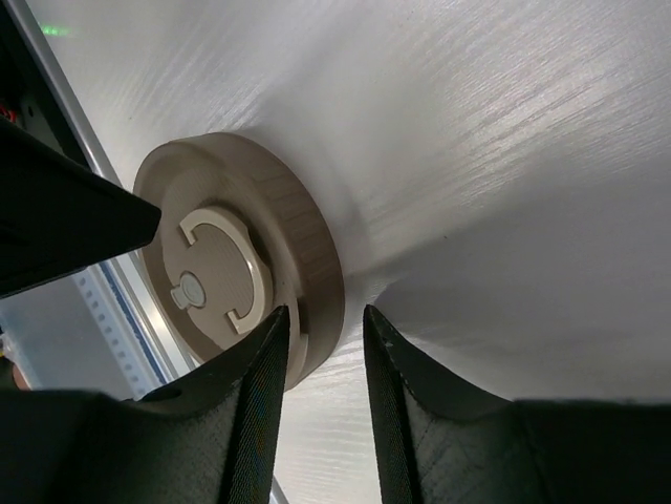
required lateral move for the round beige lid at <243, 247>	left
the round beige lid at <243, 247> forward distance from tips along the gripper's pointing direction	0.8 in
